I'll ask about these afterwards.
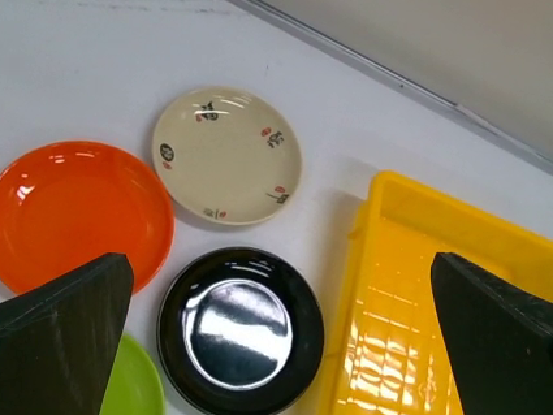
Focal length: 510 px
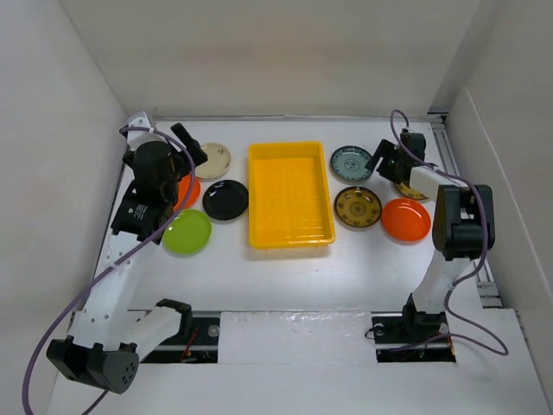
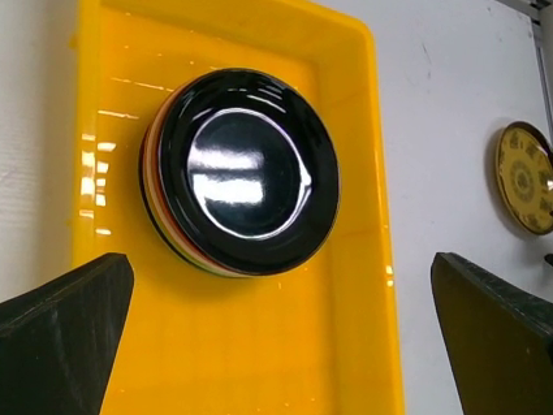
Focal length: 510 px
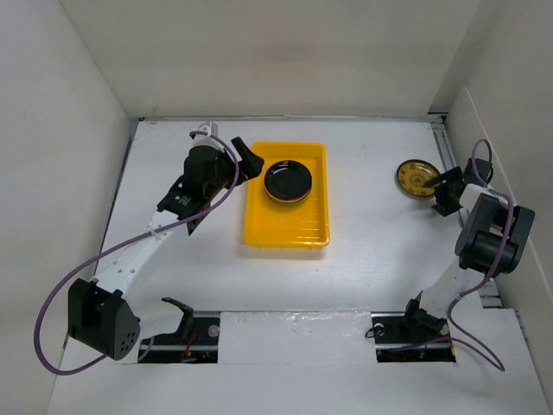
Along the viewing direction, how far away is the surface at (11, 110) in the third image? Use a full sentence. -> By my estimate, the surface at (11, 110) in the third image is 334 millimeters from the camera.
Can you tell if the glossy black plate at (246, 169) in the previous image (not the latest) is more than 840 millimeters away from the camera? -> No
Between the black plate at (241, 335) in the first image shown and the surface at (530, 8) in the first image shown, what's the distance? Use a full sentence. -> The vector from the black plate at (241, 335) in the first image shown to the surface at (530, 8) in the first image shown has a length of 445 millimeters.
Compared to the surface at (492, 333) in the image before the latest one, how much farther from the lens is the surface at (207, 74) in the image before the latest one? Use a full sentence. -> The depth gap between the surface at (492, 333) in the image before the latest one and the farther surface at (207, 74) in the image before the latest one is 247 millimeters.
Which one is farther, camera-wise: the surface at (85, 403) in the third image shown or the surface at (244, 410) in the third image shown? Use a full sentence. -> Given the surface at (85, 403) in the third image shown and the surface at (244, 410) in the third image shown, the farther one from the lens is the surface at (244, 410) in the third image shown.
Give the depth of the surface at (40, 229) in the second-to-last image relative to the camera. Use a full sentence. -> The camera's distance to the surface at (40, 229) in the second-to-last image comes out to 330 millimeters.
